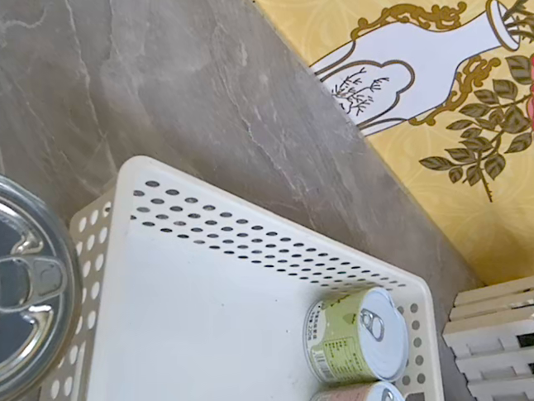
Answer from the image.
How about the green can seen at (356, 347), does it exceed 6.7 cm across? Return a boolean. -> true
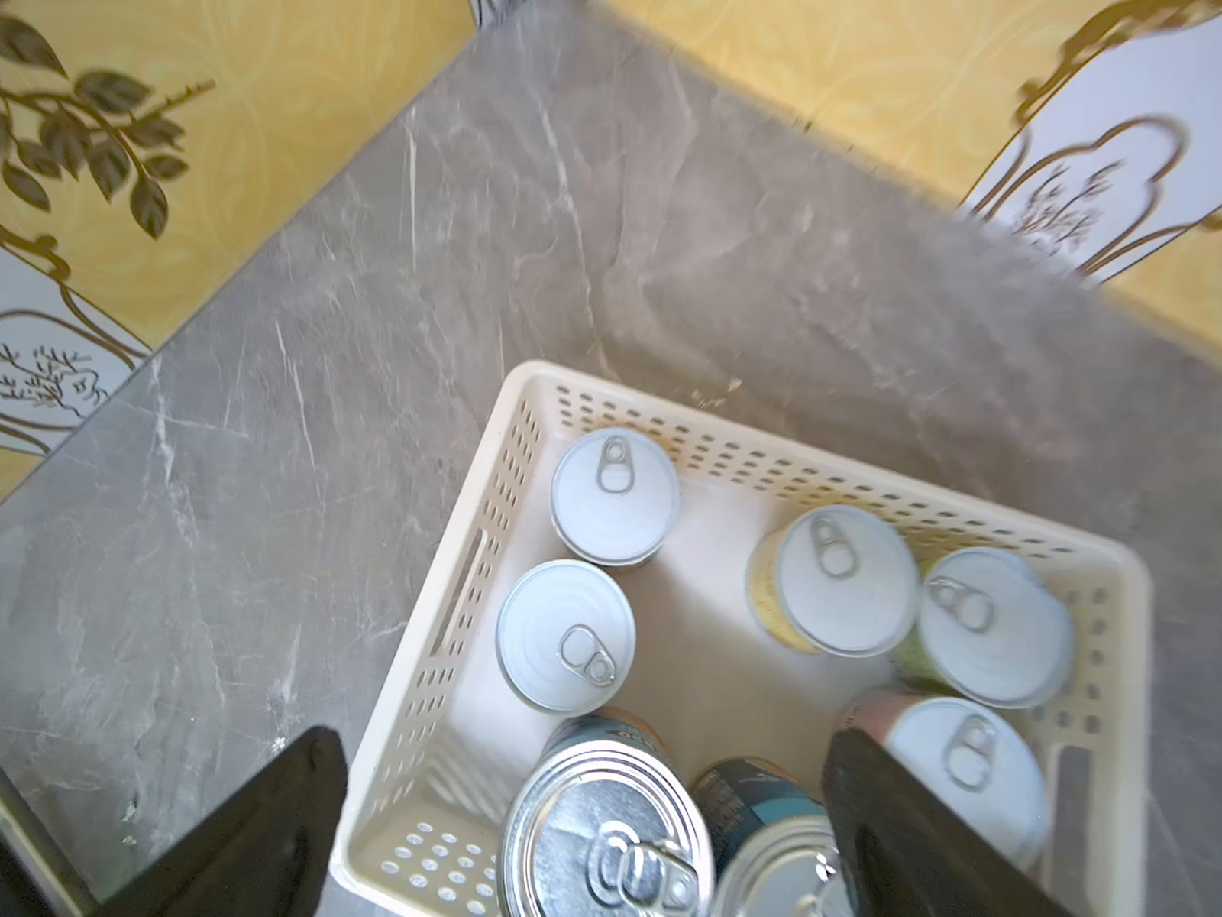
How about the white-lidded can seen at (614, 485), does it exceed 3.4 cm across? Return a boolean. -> true
